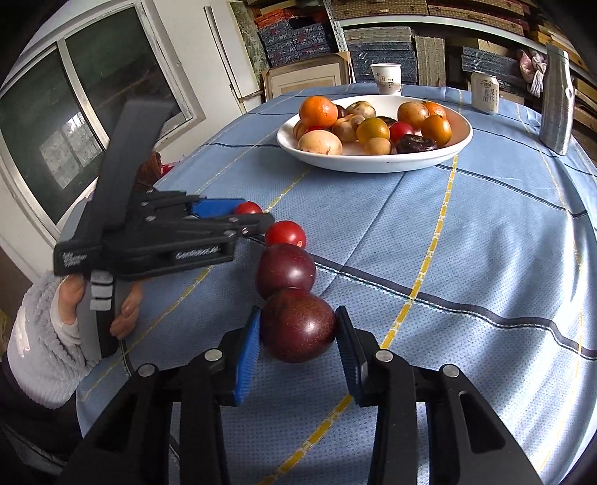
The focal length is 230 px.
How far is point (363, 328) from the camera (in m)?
0.126
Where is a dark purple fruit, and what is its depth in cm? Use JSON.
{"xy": [297, 330], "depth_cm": 9.8}
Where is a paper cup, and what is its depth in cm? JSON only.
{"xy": [388, 78], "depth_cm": 36.6}
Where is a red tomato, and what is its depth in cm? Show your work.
Pixel: (283, 231)
Edges: (266, 233), (305, 234)
Apparent size = sqrt((305 - 266)**2 + (234 - 233)**2) = 39 px
Real size ~ 2.9 cm
Depth = focal length * real size / apparent size = 230 * 2.9 / 39 = 17.1 cm
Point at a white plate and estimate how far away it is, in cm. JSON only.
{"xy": [353, 160], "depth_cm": 18.3}
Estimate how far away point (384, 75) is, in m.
0.364
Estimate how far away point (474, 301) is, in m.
0.113
